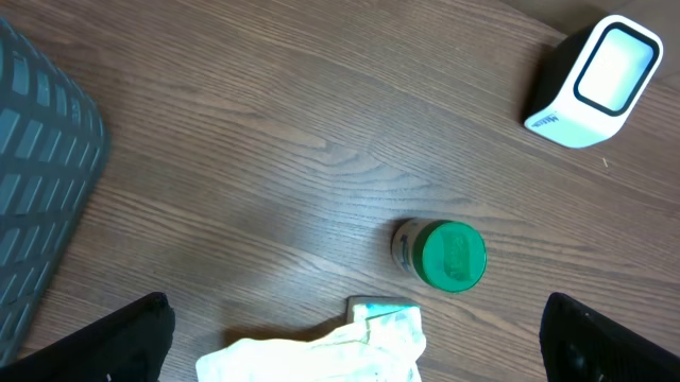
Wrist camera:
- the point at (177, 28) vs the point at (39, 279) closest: point at (39, 279)
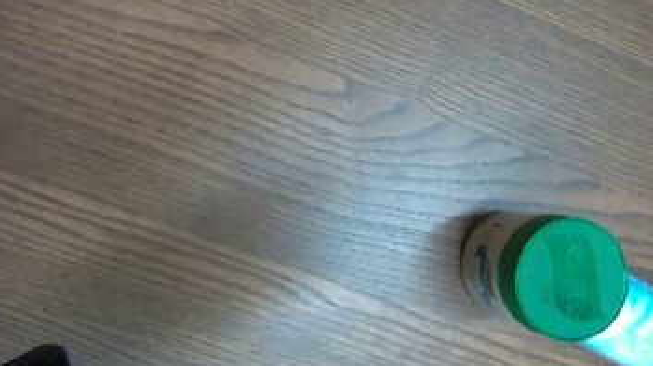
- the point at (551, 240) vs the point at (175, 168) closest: point at (551, 240)
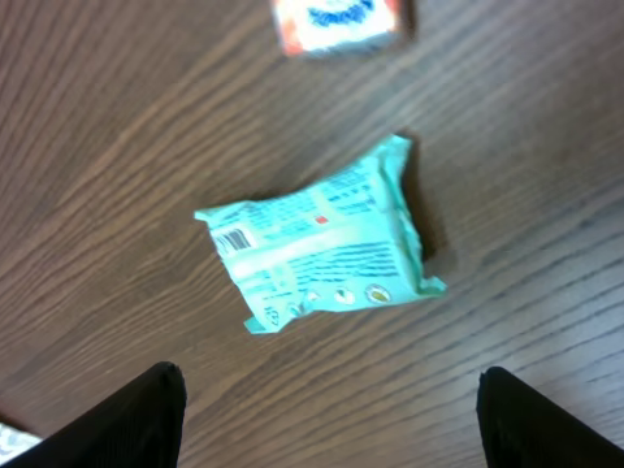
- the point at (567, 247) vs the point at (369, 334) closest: point at (567, 247)
